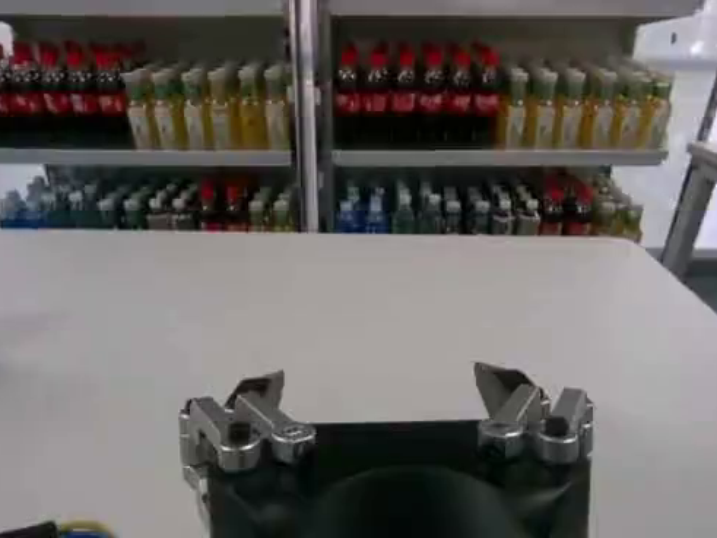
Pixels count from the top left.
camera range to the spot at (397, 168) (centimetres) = 150
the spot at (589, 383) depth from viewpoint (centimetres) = 38
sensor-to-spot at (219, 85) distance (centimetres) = 125
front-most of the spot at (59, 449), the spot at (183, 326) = spot at (59, 449)
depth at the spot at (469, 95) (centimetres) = 123
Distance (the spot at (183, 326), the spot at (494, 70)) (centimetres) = 106
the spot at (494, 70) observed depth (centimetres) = 121
